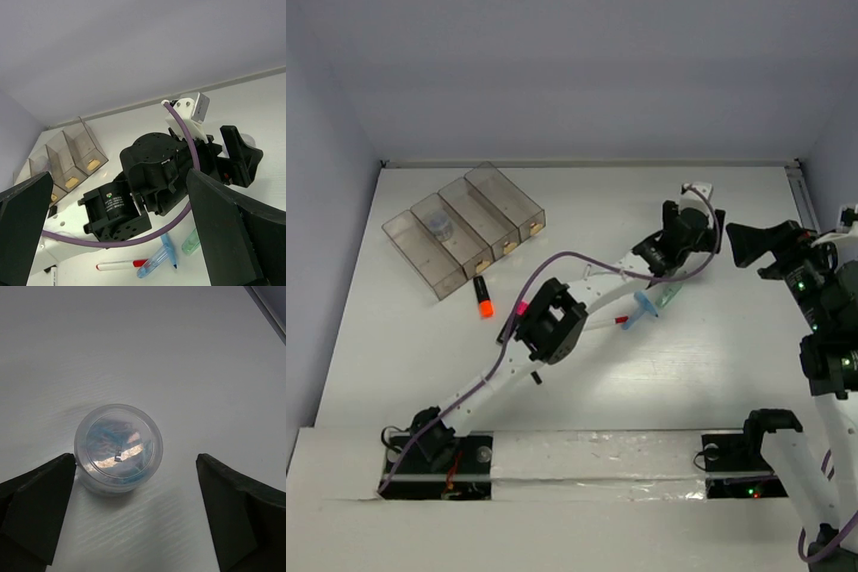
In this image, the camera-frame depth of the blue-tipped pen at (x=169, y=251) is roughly 428 mm.
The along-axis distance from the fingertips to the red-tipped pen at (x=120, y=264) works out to 39 mm.
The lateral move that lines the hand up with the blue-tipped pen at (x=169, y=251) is 82 mm to the right.
